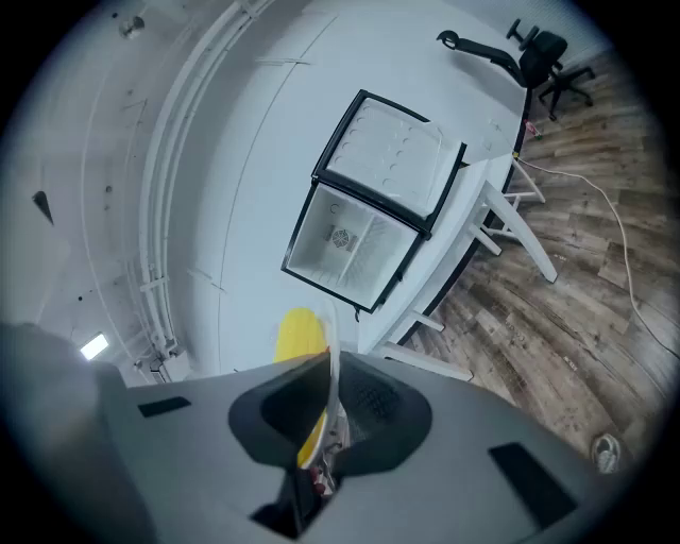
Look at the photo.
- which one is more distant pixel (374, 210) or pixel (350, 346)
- Pixel (350, 346) is further.
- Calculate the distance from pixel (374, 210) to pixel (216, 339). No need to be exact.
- I'd say 2.7m.
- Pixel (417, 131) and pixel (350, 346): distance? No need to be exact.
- They're about 1.8m apart.
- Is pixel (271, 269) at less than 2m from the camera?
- yes
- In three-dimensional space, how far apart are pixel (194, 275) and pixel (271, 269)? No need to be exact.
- It's about 1.2m.
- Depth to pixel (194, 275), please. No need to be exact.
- Estimated at 1.7m.
